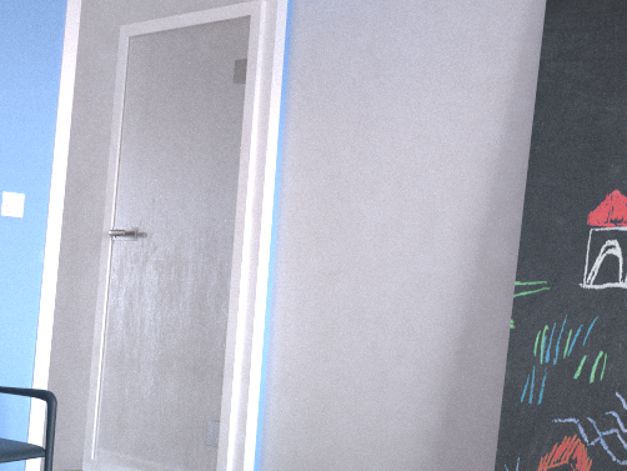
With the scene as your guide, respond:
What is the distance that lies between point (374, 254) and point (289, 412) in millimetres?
748

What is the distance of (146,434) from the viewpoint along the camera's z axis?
4797mm

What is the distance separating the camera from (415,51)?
13.4 feet

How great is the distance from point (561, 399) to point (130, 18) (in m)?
3.12

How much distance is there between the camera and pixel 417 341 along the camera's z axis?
13.0ft

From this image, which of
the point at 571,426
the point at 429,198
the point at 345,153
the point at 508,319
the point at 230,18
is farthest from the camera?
the point at 230,18

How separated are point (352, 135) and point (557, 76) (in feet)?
3.20

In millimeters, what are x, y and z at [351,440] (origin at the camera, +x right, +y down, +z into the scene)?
(142, 763, 4139)

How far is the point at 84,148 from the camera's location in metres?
5.64

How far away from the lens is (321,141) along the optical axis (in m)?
4.41

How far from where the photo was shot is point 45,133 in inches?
149

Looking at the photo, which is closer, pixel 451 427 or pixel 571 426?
pixel 571 426

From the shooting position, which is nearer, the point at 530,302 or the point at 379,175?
the point at 530,302

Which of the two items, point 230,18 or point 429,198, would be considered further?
point 230,18

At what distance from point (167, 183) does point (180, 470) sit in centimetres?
124

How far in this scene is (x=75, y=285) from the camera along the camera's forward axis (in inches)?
219

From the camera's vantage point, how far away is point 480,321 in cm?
377

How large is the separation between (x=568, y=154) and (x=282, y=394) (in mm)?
1599

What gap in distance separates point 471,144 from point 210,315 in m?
1.39

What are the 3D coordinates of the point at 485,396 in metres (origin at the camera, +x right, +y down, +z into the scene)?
(0.58, 0.54, 3.73)

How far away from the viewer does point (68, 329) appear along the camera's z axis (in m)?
5.58

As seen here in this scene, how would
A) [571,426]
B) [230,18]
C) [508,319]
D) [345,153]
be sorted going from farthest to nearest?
[230,18] → [345,153] → [508,319] → [571,426]

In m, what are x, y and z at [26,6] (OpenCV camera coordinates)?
(-0.97, -0.78, 3.74)
